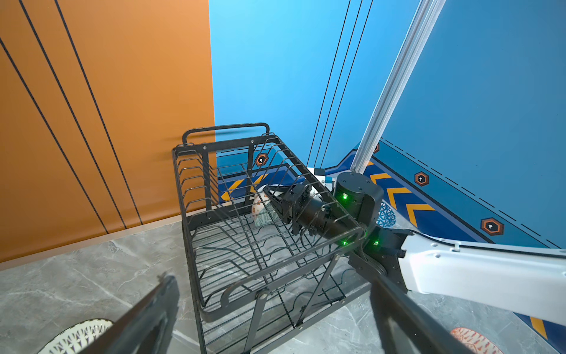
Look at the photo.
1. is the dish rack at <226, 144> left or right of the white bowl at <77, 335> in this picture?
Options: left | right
right
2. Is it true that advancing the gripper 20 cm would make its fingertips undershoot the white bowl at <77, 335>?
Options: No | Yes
No
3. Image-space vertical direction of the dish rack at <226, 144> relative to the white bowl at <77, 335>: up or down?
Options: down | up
up
